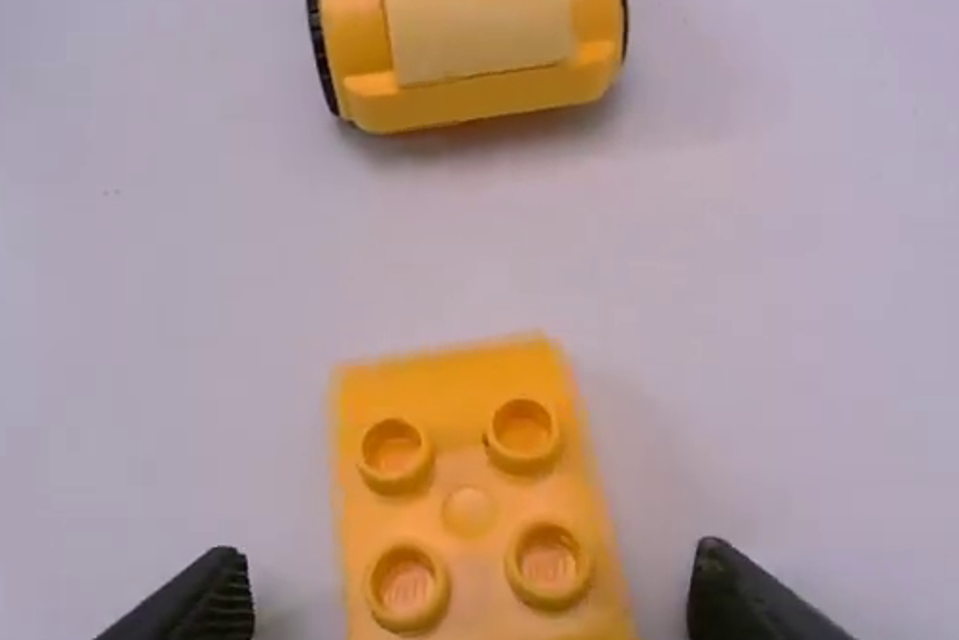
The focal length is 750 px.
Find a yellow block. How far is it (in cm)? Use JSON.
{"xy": [490, 635], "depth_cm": 7.9}
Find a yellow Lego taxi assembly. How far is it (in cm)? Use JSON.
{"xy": [466, 0], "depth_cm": 12.7}
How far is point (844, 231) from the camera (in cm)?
13.5
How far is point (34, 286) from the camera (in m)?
0.140
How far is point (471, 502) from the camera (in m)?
0.086
